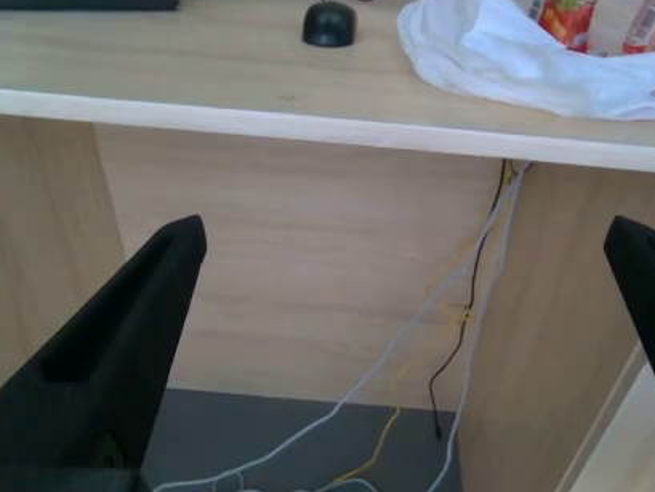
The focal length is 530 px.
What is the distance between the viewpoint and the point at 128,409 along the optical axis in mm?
90

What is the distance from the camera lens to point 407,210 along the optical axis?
0.92 meters

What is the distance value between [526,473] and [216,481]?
2.205 ft

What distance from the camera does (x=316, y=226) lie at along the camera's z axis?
962 mm

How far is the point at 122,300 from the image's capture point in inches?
4.07

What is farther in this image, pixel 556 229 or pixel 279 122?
pixel 556 229

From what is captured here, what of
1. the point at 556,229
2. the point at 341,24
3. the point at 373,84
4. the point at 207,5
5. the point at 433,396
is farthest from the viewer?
the point at 433,396

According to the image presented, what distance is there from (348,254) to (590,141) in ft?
2.16

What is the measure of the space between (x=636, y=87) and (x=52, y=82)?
406mm

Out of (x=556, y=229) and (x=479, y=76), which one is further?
(x=556, y=229)

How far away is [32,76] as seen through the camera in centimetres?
40.8

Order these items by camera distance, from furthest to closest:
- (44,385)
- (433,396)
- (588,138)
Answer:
1. (433,396)
2. (588,138)
3. (44,385)

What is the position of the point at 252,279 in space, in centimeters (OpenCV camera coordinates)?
(-15.1, 7.0, 105.9)

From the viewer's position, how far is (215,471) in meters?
1.14

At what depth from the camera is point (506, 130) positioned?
360 millimetres

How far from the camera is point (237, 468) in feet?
3.73

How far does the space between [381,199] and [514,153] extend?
0.55 meters

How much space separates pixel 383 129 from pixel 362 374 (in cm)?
91.6

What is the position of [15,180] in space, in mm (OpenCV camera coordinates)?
(-419, -88, 734)

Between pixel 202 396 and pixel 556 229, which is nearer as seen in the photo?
pixel 556 229

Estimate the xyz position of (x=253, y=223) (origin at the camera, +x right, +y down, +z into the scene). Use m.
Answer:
(-0.136, -0.039, 0.975)

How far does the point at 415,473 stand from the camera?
1114 mm

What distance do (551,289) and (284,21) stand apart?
0.48 metres
